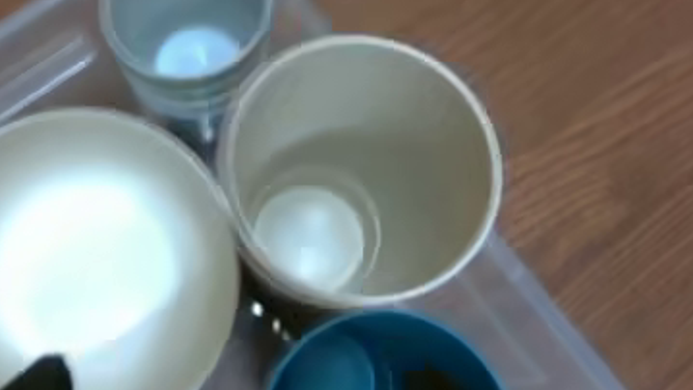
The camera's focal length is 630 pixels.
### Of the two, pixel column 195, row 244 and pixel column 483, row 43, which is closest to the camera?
Pixel column 195, row 244.

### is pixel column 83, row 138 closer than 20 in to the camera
Yes.

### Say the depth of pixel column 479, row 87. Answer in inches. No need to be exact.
18 in.

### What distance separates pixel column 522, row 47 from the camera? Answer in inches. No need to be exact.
18 in.

